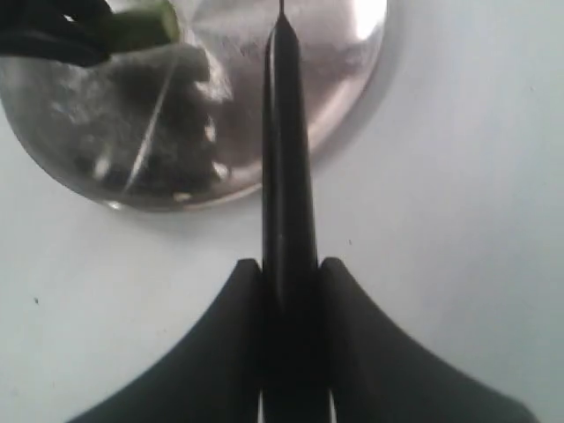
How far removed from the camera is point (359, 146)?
26.1 centimetres

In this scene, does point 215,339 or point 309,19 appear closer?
point 215,339

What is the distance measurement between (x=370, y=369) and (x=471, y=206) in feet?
0.656

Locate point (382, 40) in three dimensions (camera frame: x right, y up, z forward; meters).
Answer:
(0.064, 0.096, 0.273)

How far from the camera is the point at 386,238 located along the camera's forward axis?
24.8 centimetres

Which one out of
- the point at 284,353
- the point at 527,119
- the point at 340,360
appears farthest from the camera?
the point at 527,119

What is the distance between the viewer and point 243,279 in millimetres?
108

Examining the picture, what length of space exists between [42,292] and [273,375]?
23.7 cm

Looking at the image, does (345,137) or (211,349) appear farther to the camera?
(345,137)

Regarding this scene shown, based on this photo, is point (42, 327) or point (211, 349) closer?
point (211, 349)

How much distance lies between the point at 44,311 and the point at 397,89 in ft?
0.850

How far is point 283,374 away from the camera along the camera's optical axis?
96 mm

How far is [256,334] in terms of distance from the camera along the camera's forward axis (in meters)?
0.093

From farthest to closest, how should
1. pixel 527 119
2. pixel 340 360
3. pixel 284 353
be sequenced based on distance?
pixel 527 119 → pixel 284 353 → pixel 340 360

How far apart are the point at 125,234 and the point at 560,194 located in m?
0.255

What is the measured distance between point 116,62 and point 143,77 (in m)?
0.022

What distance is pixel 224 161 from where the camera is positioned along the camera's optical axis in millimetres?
270

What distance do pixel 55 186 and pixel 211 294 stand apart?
0.130m

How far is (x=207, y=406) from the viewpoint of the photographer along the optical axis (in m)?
0.062

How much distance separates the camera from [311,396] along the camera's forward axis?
3.71 inches

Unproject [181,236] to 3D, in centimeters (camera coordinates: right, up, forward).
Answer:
(-6.2, -2.7, 27.0)

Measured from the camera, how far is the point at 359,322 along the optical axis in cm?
8.4

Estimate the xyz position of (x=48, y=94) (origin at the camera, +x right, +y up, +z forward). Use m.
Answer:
(-0.157, 0.067, 0.296)
